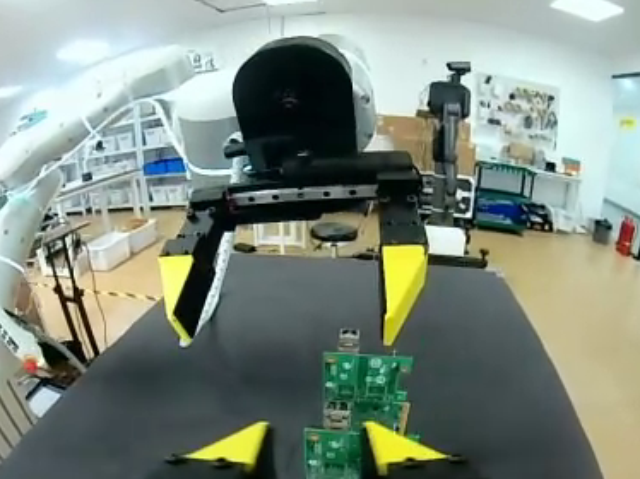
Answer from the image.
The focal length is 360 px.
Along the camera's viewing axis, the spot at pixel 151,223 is 322.0 cm out.
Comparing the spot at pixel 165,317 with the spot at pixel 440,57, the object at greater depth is the spot at pixel 440,57.
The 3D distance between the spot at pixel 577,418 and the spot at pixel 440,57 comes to 409.6 cm.
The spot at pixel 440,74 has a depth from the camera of 361.3 cm.
